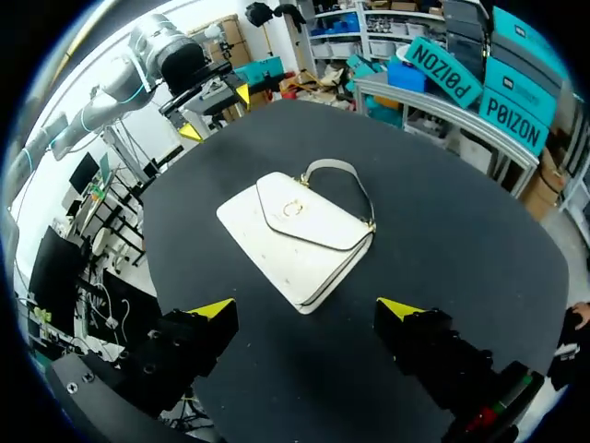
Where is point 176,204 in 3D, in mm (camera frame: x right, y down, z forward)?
(-339, -65, 430)

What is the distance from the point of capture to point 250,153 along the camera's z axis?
0.476 m

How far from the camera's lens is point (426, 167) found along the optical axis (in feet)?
1.100

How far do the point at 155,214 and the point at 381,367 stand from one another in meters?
0.614

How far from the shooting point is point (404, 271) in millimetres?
237

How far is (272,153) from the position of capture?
451mm

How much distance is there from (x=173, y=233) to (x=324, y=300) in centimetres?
35.9

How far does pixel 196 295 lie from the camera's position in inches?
10.78

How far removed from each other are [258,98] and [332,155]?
10.354ft

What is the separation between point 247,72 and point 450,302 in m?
1.578

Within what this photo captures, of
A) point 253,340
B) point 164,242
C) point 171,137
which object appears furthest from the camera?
point 171,137

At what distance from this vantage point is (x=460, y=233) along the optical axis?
24.5cm

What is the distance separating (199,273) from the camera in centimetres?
29.7

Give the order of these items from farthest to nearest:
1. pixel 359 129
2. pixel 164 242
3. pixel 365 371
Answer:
pixel 359 129 → pixel 164 242 → pixel 365 371

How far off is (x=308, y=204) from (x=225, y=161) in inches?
13.76

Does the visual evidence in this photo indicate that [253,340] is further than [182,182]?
No

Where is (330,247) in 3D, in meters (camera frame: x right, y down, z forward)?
(0.028, 0.021, 0.217)

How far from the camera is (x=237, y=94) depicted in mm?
230

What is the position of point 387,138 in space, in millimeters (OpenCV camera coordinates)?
(199, -219, 408)

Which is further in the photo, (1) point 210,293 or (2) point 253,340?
(1) point 210,293

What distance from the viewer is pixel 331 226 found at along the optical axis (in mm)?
234

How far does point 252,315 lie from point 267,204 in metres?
0.157

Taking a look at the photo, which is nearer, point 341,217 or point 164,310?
point 341,217
